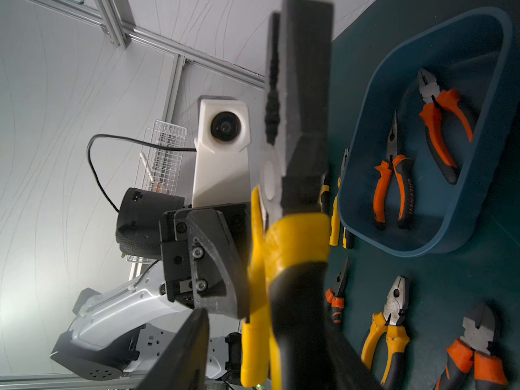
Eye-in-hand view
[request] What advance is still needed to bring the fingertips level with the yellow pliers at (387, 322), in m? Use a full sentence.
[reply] In the gripper's forward direction, the gap from the tips to the yellow pliers at (387, 322) measures 0.134 m.
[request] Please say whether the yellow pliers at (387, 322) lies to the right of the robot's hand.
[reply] Yes
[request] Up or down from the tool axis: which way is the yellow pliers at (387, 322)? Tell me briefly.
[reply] It's down.
